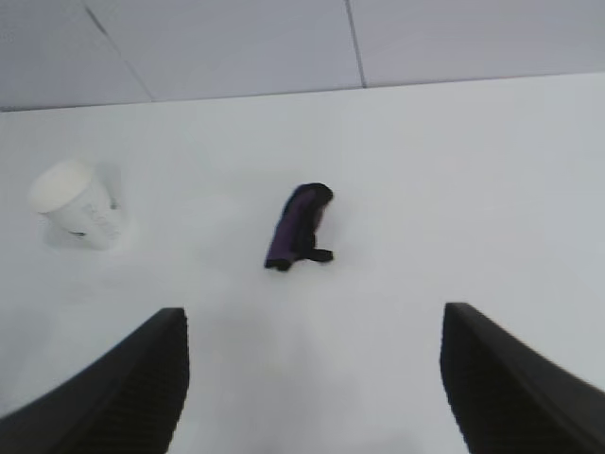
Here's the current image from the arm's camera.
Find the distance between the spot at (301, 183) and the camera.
0.663 metres
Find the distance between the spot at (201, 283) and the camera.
0.588 metres
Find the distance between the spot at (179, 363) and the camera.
0.110 metres
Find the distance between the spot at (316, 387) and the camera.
0.474 metres
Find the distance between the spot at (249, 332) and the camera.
0.530 metres
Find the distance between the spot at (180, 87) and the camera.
0.842 metres
